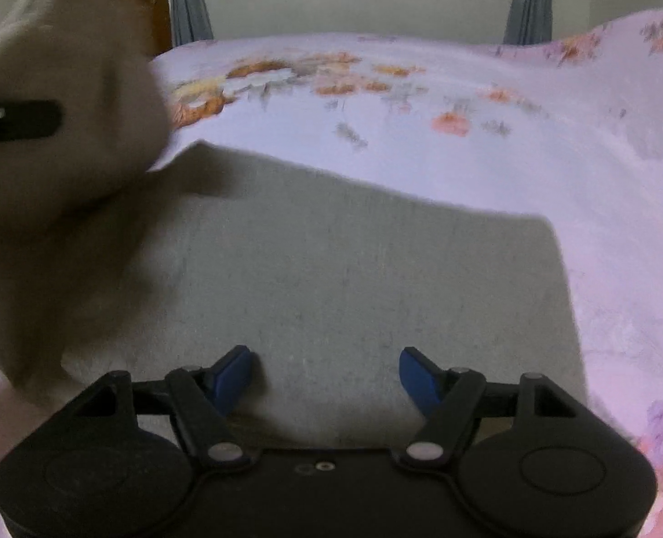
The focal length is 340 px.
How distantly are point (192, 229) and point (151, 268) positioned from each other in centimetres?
4.0

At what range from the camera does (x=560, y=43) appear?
0.621 metres

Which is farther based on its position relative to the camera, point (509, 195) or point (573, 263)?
point (509, 195)

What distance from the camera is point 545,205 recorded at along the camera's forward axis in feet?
0.846

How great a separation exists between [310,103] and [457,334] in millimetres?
358

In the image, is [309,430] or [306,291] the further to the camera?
[306,291]

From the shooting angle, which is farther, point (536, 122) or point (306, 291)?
point (536, 122)

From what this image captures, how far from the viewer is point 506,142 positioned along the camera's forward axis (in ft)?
1.108

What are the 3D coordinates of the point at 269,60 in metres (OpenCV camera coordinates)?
(-0.135, -0.460, 0.637)

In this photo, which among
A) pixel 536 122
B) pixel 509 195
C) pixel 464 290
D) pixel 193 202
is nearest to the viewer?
pixel 464 290

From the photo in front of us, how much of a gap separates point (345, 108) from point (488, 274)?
296 millimetres

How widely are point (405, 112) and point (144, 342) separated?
1.241 ft

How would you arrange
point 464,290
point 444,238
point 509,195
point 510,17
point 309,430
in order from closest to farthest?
1. point 309,430
2. point 464,290
3. point 444,238
4. point 509,195
5. point 510,17

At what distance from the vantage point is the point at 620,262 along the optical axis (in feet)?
0.687

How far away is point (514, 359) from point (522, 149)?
11.03 inches

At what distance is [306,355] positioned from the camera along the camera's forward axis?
16.3 centimetres

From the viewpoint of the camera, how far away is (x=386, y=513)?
4.2 cm

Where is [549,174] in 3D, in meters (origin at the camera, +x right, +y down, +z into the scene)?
(0.229, -0.100, 0.293)

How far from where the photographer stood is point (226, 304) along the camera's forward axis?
18.2cm

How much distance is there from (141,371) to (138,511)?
4.80 inches

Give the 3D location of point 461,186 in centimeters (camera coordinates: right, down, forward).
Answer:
(11.3, -7.2, 27.6)

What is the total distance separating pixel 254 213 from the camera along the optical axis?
0.227 meters

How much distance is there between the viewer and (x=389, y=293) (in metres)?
0.185
